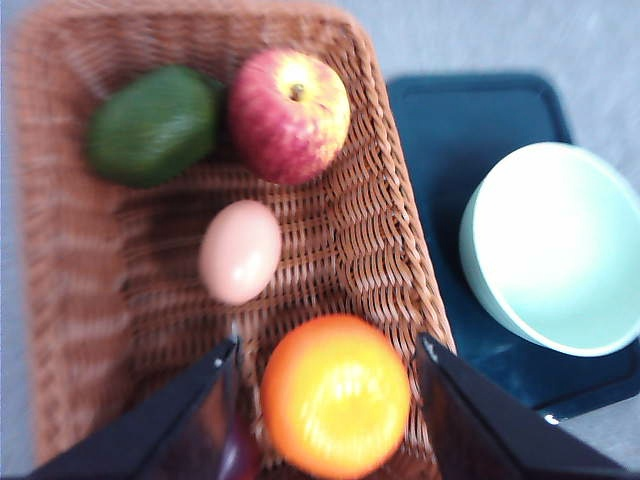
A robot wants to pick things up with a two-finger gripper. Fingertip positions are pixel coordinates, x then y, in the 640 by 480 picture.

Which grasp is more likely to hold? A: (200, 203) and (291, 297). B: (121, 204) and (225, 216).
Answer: A

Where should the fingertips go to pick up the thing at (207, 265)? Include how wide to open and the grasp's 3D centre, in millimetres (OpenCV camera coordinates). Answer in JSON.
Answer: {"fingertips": [[179, 254], [291, 260]], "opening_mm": 66, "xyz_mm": [-57, 11, 272]}

